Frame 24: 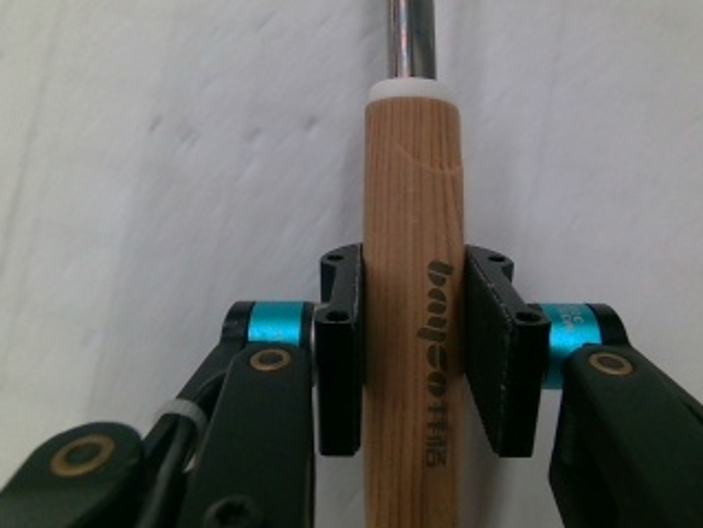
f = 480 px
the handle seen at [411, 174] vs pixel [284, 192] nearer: the handle seen at [411, 174]
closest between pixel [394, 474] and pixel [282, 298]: pixel [394, 474]
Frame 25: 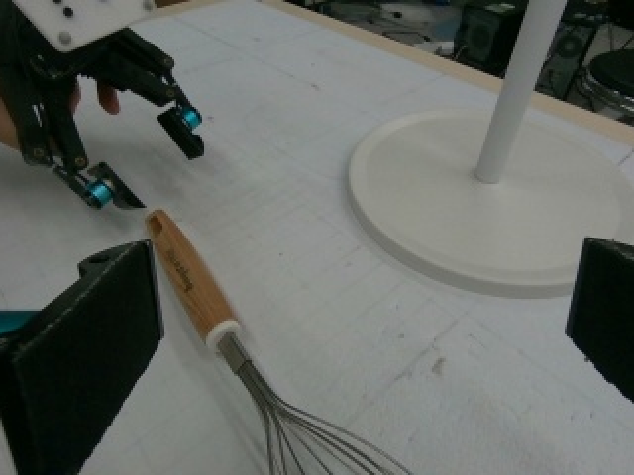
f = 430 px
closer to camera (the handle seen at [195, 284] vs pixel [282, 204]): the handle seen at [195, 284]
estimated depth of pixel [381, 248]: 28 centimeters
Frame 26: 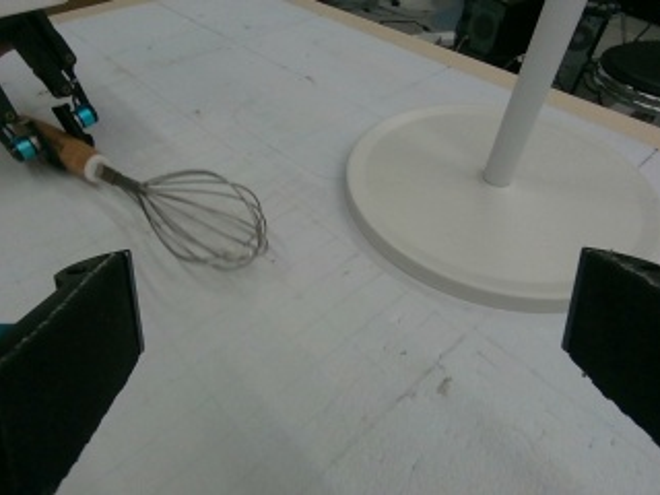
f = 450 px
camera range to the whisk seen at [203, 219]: 29 centimeters
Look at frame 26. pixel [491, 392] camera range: 21 centimeters
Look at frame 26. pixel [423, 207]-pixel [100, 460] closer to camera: pixel [100, 460]
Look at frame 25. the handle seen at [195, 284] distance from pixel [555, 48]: 176 centimeters
